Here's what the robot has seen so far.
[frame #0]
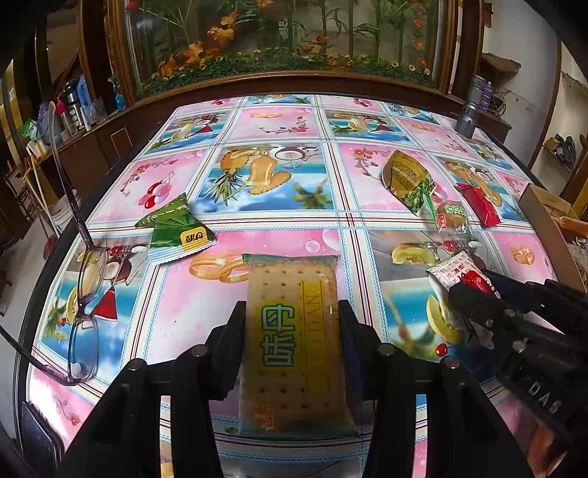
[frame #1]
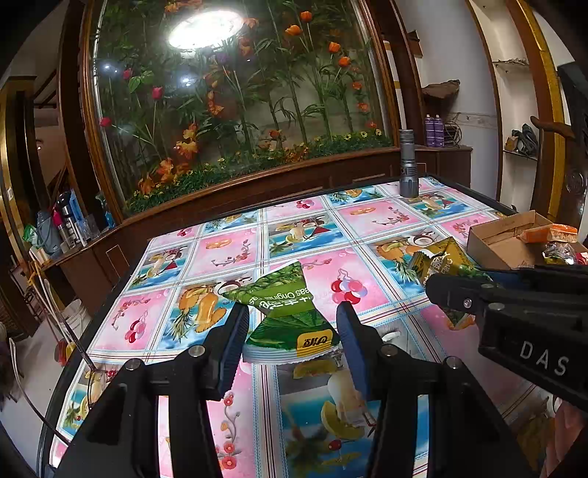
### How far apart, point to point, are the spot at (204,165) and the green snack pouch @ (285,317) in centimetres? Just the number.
123.6

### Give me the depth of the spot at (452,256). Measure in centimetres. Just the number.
10.8

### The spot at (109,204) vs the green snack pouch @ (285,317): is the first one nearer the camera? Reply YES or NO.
NO

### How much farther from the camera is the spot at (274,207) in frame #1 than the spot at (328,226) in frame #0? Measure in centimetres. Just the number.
34.6

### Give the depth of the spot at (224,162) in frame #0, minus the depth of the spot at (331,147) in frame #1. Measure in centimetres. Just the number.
-98.0

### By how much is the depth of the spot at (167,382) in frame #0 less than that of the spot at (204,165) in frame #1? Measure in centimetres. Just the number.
106.4

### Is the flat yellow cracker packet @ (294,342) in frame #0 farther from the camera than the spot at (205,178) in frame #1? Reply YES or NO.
NO

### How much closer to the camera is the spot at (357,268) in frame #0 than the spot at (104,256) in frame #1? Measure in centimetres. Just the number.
85.6

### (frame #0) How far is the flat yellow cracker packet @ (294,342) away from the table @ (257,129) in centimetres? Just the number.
29.9

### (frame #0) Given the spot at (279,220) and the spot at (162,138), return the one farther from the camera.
spot at (162,138)

